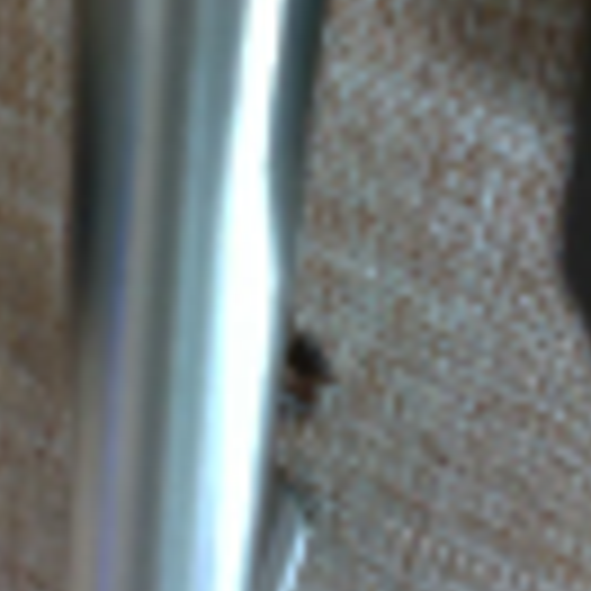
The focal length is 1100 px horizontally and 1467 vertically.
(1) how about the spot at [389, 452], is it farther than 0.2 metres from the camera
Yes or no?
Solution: No
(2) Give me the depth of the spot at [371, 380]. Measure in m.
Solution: 0.095 metres
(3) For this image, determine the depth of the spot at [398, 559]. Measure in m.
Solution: 0.104 metres
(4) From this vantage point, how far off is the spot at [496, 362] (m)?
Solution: 0.091 metres
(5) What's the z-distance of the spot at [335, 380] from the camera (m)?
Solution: 0.095 metres
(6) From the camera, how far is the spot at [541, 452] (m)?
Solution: 0.094 metres
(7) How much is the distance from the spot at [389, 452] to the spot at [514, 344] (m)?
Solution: 0.014 metres
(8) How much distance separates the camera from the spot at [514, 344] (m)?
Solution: 0.090 metres
